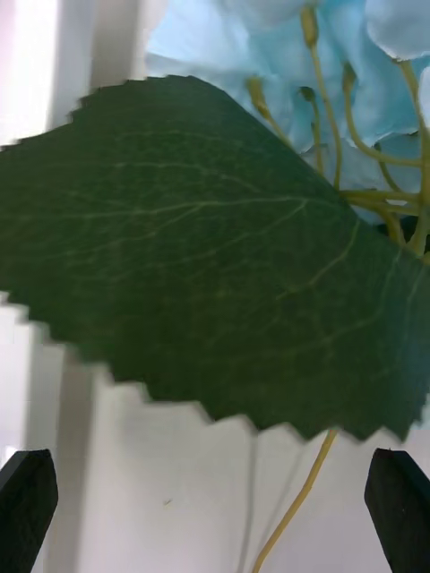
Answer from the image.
Prompt: Give me the difference in range between the point at x=98, y=564 and the point at x=22, y=105, the first being farther. I need it in centimeters.
Response: Around 5.2 cm deeper.

Prompt: Work out how far the point at x=159, y=488 is from the camera's viewpoint. I need it in centimeters.
Response: About 17.6 cm.

Prompt: Tell me how far into the scene the point at x=19, y=47 sits, measured from the camera. I need it in centimeters.
Response: The point at x=19, y=47 sits about 12.7 cm away.

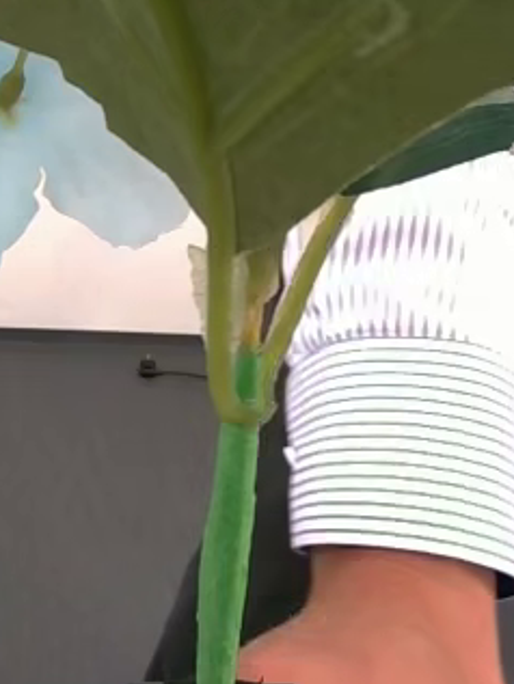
Prompt: Give me the difference in range between the point at x=18, y=361 and the point at x=143, y=611, the first being farther. I need it in centimeters.
Response: Around 45.7 cm deeper.

Prompt: Work out how far the point at x=100, y=359 is from the camera's viewpoint. I need it in centimeters.
Response: About 202.4 cm.

Prompt: Tell me how far into the scene the point at x=91, y=559 sits, measured from the camera. I need it in centimeters.
Response: The point at x=91, y=559 sits about 152.3 cm away.

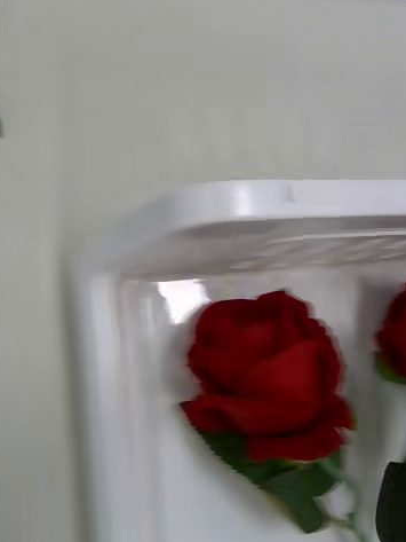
Prompt: Give me the difference in range between the point at x=124, y=354 and the red rose at x=267, y=375, the first being farther. I need it in centimeters.
Response: Around 4.1 cm deeper.

Prompt: Work out how far the point at x=297, y=429 is from the camera's viewpoint. I need it in centimeters.
Response: About 21.2 cm.

Prompt: Tell me how far into the scene the point at x=183, y=479 sits, measured from the camera. I need it in centimeters.
Response: The point at x=183, y=479 sits about 25.3 cm away.

